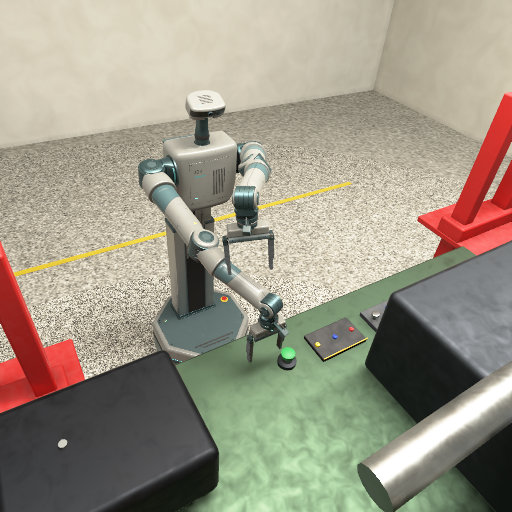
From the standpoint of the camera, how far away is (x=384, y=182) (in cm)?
462.1

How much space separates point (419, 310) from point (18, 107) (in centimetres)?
466.7

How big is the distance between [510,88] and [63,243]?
5218mm

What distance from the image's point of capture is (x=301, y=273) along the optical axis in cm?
340.8

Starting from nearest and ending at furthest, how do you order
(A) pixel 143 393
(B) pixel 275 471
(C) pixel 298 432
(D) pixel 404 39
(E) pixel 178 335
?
(A) pixel 143 393 → (B) pixel 275 471 → (C) pixel 298 432 → (E) pixel 178 335 → (D) pixel 404 39

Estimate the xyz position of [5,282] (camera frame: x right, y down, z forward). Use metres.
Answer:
(-0.737, 0.078, 1.260)

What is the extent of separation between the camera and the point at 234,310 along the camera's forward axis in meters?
2.707

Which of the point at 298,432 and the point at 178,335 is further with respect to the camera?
the point at 178,335

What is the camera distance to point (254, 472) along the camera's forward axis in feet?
4.502

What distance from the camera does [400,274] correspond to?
216.1 cm

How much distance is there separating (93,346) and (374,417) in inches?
74.51

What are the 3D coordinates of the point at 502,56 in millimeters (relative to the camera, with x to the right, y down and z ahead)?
(2915, -2359, 5062)

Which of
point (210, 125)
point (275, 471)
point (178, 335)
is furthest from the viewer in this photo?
point (210, 125)

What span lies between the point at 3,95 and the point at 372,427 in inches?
184.72

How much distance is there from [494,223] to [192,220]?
1853mm

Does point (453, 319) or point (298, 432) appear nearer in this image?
point (453, 319)

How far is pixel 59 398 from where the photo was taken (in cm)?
126.4

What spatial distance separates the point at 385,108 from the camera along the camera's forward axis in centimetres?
632.0

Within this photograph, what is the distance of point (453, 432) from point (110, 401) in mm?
927

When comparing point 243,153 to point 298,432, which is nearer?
point 298,432

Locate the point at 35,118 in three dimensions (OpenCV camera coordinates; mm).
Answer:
(-2388, -1489, 4636)

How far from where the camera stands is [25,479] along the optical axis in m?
1.088

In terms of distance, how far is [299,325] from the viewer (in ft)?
6.096
